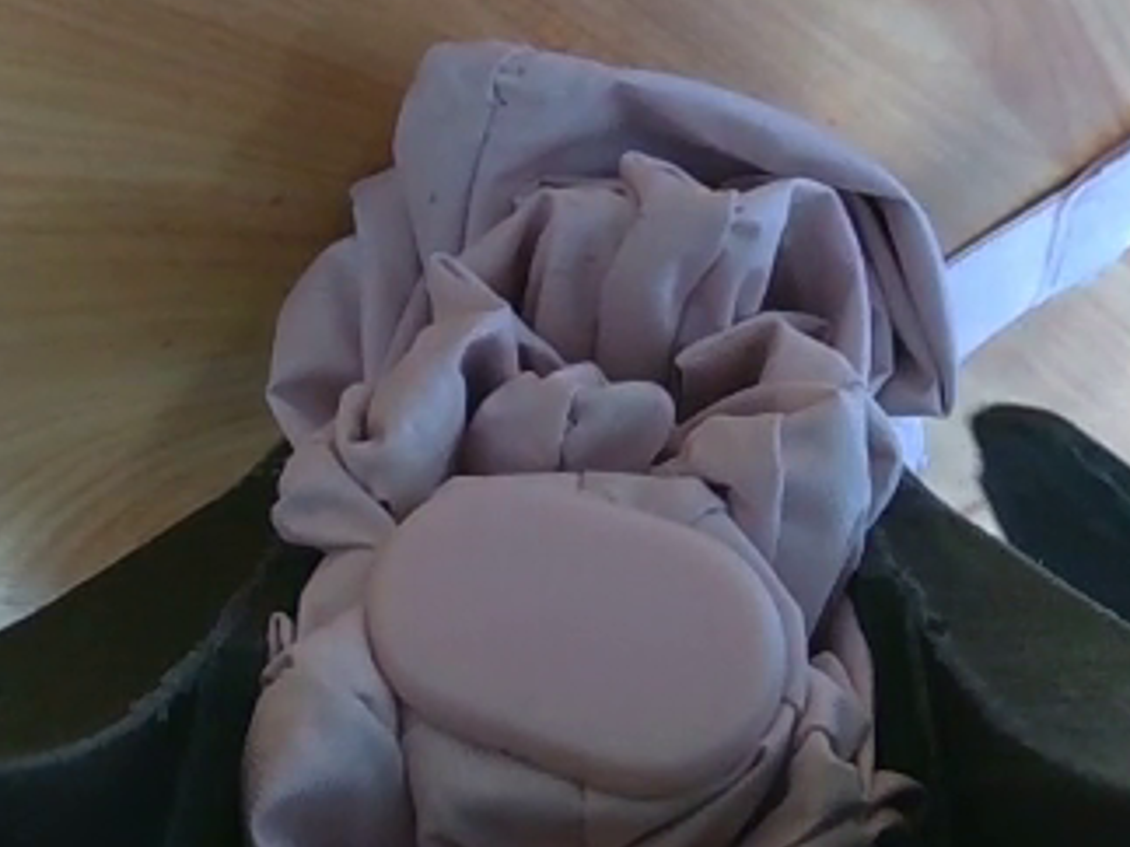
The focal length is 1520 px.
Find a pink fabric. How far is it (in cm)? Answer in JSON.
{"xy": [624, 309], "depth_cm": 10.8}
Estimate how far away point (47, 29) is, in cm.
10.2
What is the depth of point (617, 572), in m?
0.089
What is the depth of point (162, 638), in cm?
8.1
